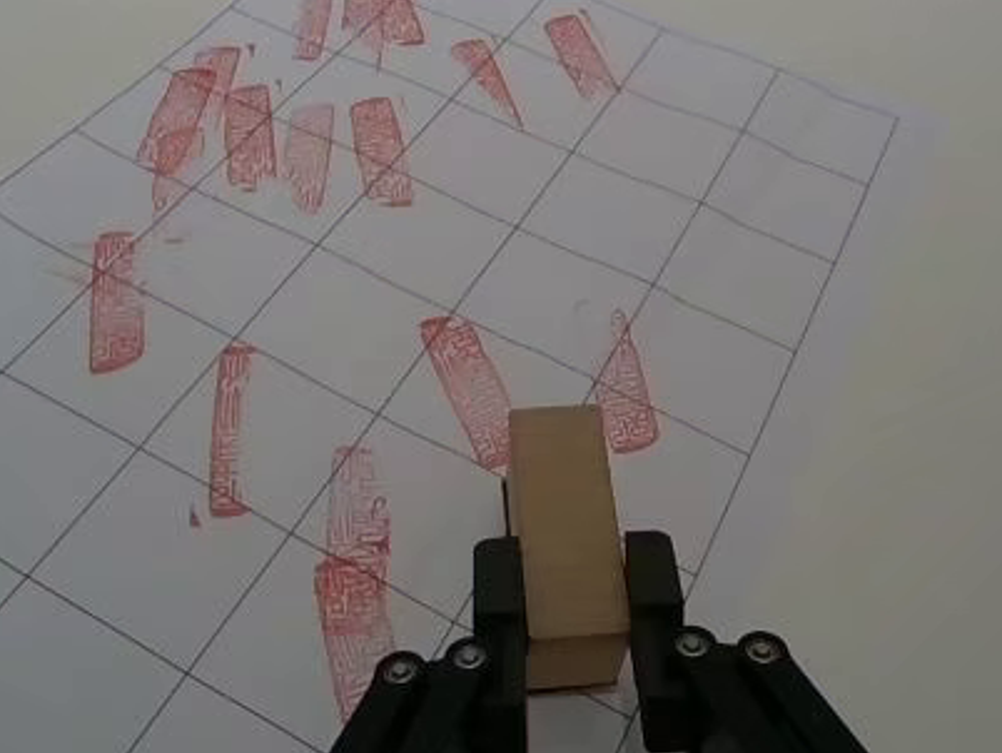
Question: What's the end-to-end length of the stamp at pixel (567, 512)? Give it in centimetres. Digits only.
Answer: 4.8

